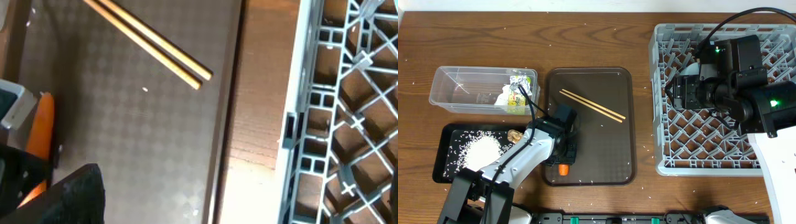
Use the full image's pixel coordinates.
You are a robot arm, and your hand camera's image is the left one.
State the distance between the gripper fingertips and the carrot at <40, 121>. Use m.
0.41
